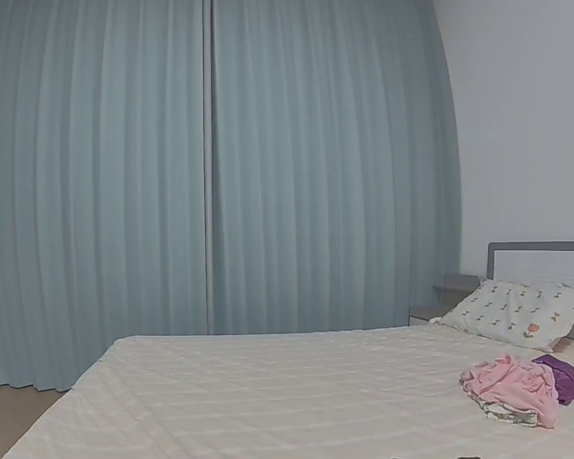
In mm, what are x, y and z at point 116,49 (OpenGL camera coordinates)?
(-973, 1148, -1798)

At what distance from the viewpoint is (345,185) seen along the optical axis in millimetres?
2010

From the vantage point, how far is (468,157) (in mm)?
2114

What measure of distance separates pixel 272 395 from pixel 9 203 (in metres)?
1.880

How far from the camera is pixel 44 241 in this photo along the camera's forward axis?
1.610 meters

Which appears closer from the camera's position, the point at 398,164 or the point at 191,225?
the point at 191,225

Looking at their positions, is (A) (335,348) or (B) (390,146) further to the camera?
(B) (390,146)

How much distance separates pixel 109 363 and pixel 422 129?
2.219m

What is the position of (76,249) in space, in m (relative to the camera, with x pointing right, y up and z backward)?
(-1.178, -0.071, -1.652)

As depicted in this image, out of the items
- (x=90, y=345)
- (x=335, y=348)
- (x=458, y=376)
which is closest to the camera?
(x=458, y=376)

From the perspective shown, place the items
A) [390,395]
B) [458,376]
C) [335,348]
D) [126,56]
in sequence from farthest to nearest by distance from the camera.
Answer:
1. [126,56]
2. [335,348]
3. [458,376]
4. [390,395]

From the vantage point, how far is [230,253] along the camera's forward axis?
183.4 centimetres

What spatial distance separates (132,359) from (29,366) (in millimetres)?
1132

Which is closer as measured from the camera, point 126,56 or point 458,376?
point 458,376

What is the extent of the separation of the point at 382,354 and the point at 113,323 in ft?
4.672

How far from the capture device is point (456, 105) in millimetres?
2197

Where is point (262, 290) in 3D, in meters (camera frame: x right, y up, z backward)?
(-0.132, -0.339, -1.851)

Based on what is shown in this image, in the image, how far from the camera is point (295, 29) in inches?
81.42

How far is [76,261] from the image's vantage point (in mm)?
1645

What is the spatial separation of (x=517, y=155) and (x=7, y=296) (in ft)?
9.992

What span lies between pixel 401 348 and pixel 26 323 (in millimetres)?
2017

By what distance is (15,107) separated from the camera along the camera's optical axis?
1.632 meters

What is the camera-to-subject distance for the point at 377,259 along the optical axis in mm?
2022
